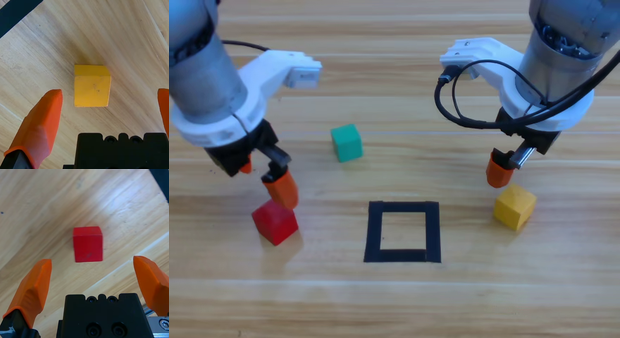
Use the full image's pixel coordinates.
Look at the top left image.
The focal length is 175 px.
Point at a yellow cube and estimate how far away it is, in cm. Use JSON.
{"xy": [91, 86], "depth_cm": 19.2}
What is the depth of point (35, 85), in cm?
22.2
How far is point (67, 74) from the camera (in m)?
0.223
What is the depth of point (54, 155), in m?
0.276
